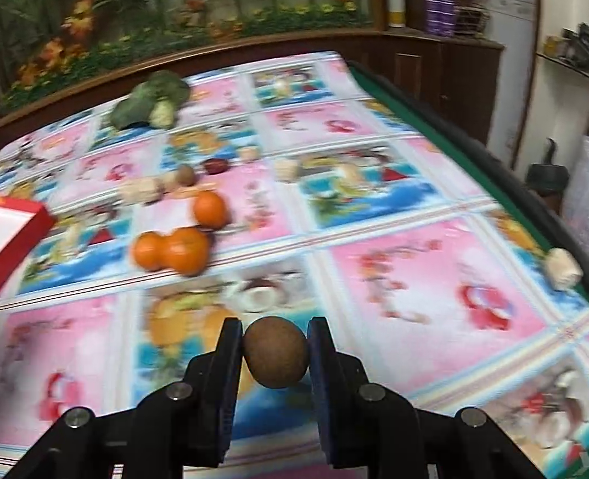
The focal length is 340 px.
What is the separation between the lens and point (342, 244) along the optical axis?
0.797ft

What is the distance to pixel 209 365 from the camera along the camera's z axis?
84 mm

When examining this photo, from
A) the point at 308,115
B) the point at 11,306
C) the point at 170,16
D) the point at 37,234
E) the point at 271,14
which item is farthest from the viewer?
the point at 271,14

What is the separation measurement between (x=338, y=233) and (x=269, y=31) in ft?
3.898

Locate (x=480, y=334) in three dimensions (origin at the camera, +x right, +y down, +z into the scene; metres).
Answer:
(0.111, 0.055, 0.173)

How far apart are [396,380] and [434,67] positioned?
136.2cm

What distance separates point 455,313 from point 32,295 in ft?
1.061

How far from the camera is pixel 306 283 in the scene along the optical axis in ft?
0.717

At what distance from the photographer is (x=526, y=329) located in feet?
0.557

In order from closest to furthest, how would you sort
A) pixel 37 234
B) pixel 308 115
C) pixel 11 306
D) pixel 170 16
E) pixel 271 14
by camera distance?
pixel 11 306, pixel 37 234, pixel 308 115, pixel 170 16, pixel 271 14

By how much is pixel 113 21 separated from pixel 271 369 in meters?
1.399

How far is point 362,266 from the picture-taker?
226 millimetres

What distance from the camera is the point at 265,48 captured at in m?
1.124

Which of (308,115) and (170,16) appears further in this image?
(170,16)

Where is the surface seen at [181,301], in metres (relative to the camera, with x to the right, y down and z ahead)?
(-0.075, 0.041, 0.213)

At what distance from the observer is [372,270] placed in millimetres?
223

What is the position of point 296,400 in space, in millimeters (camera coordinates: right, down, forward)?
(2, 80, 157)

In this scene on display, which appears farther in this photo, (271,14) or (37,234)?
(271,14)

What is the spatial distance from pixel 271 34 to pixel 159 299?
4.016ft

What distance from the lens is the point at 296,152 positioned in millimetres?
352

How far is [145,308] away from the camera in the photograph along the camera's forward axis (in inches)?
8.26

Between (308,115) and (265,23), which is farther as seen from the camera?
(265,23)

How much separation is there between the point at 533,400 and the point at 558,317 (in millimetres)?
70
